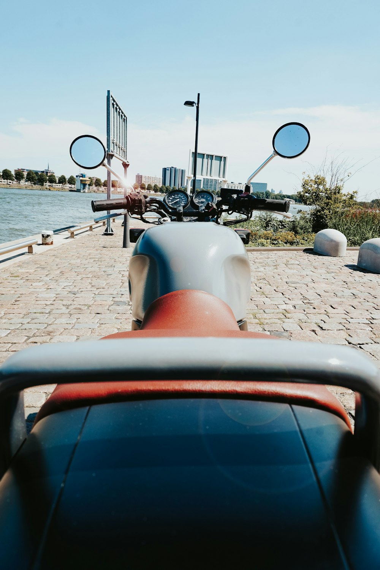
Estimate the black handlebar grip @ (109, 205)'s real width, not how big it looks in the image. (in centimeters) 2.8 centimeters
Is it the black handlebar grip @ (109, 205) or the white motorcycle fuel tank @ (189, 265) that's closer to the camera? The white motorcycle fuel tank
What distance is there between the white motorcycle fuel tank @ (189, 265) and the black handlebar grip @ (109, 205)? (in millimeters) 425 millimeters
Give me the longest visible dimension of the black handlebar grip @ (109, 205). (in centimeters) 11.8 centimeters
